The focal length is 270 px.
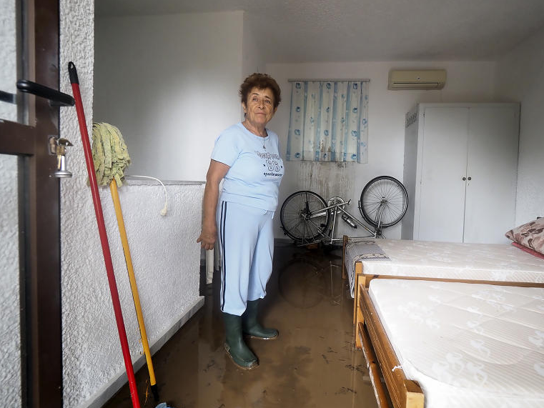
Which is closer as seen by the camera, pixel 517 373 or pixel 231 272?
pixel 517 373

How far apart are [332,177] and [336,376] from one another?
9.92ft

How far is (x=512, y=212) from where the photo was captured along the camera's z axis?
2.99m

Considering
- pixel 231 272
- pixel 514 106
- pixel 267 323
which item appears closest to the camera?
pixel 231 272

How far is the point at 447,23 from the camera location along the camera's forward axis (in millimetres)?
2691

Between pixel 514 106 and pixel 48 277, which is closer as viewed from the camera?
pixel 48 277

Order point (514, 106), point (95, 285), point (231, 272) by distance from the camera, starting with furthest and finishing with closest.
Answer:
point (514, 106)
point (231, 272)
point (95, 285)

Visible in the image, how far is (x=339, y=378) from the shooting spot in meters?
1.27

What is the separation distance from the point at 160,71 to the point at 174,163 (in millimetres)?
989

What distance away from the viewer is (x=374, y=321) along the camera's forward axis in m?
1.09

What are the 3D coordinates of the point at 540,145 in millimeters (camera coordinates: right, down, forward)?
(2765, -602, 2563)

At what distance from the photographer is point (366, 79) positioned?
377cm

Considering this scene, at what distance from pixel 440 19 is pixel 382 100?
1225 mm

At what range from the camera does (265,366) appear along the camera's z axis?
53.8 inches

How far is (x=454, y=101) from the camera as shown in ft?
11.8

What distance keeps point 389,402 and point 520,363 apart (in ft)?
2.13

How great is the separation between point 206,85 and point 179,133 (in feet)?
1.90

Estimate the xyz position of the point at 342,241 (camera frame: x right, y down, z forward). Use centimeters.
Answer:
(105, 56, 392)

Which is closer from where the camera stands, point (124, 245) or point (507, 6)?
point (124, 245)

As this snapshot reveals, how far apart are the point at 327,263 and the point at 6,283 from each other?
2.82 metres

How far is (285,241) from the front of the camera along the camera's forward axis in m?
4.20

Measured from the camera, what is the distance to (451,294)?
117cm

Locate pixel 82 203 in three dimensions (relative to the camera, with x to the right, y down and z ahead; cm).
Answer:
(-65, 0, 100)
